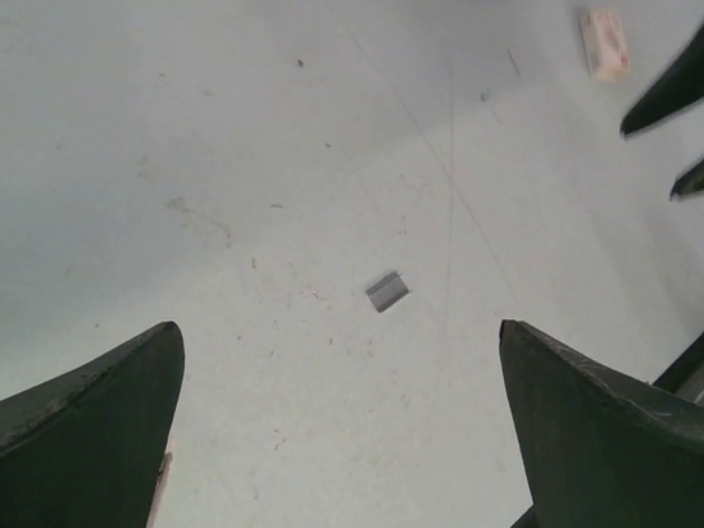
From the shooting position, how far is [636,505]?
3.14 inches

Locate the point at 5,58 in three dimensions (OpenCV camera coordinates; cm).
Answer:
(-17.7, -10.5, 27.8)

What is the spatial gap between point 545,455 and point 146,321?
22.0 centimetres

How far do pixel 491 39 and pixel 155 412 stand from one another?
0.393 m

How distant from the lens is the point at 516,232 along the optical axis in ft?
1.288

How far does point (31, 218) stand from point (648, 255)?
17.11 inches

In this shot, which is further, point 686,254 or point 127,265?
point 686,254

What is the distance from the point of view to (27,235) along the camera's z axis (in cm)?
26.6

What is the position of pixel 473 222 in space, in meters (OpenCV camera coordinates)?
(0.083, -0.029, 0.379)

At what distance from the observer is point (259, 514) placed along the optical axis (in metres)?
0.283

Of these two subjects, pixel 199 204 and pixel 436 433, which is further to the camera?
pixel 436 433

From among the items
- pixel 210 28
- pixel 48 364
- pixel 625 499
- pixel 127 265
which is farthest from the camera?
pixel 210 28

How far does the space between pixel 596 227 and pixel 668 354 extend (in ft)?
0.379

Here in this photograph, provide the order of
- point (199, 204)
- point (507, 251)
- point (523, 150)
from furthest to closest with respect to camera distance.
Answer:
point (523, 150) > point (507, 251) > point (199, 204)

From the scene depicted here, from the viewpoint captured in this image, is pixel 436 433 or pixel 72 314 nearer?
pixel 72 314

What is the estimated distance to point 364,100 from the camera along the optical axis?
14.29 inches

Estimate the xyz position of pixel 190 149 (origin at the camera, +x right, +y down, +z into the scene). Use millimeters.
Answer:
(-91, -64, 308)

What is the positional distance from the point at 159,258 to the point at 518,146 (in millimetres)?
269

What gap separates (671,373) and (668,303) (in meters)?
0.056

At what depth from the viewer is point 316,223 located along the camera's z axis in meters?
0.330

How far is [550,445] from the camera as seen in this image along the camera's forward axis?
11.3 cm

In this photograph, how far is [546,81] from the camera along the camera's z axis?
1.436 ft

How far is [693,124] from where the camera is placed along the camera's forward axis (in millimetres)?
506
